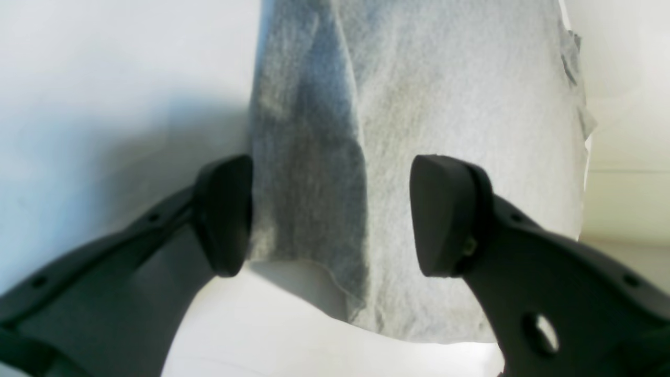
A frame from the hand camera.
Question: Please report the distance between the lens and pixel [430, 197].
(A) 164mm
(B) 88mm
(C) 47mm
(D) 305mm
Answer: B

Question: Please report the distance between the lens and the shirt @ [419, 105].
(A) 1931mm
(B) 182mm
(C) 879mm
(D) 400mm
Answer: B

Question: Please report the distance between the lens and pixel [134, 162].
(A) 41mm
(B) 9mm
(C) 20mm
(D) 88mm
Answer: D

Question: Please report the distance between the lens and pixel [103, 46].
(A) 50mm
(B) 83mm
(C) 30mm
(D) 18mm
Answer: B

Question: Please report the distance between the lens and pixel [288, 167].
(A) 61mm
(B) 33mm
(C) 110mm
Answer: C

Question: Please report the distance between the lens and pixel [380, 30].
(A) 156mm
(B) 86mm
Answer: A

